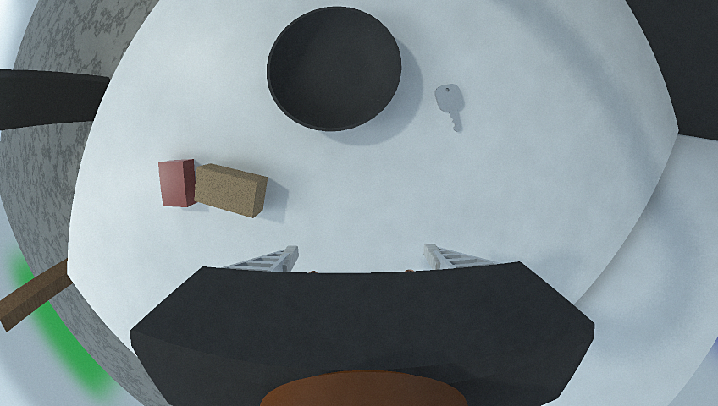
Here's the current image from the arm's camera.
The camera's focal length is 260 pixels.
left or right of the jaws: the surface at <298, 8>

left

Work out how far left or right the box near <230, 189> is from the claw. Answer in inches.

left 4.9 in

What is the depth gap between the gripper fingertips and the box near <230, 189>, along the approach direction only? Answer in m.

0.093 m

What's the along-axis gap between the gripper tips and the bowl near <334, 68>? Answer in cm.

11.3 cm

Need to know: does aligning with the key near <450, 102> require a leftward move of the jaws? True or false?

false

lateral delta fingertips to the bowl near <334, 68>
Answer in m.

left 0.025 m

